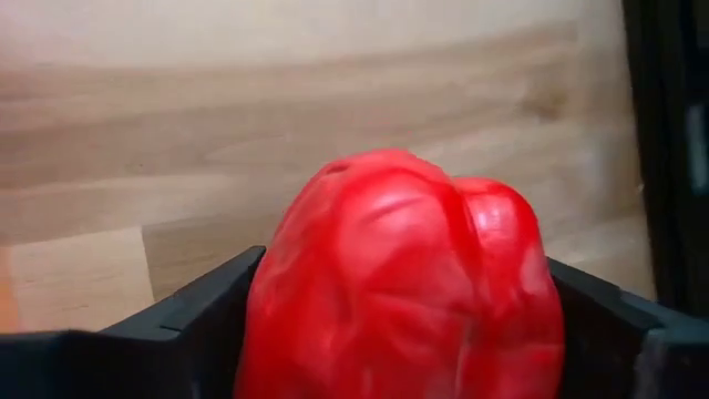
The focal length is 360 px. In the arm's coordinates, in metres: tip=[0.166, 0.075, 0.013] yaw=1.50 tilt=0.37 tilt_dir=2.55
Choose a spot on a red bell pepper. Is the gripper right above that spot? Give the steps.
Red bell pepper: pixel (404, 282)
Where the gripper would land: (395, 262)
Offset right in the image ≈ -0.011 m (measured in the arm's xy plane; from this camera angle, the point appears right of the landing spot)
Offset up in the image ≈ 0.006 m (measured in the arm's xy plane; from this camera angle, the point appears below the landing spot)
Image right, in the arm's axes = (cos(yaw), sin(yaw)) = (cos(1.50), sin(1.50)) = (0.071, 0.997)
Image up, in the arm's axes = (-sin(yaw), cos(yaw)) = (-0.997, 0.071)
Move = offset right * image right + offset up * image up = -0.011 * (0.071, 0.997) + 0.006 * (-0.997, 0.071) = (-0.007, -0.011) m
Target = tip + move = (0.166, 0.075) + (-0.007, -0.011) = (0.159, 0.064) m
Distance to move = sqrt((-0.007)^2 + (-0.011)^2) = 0.013 m
Lined up (within 0.02 m)? 0.013 < 0.02, so yes
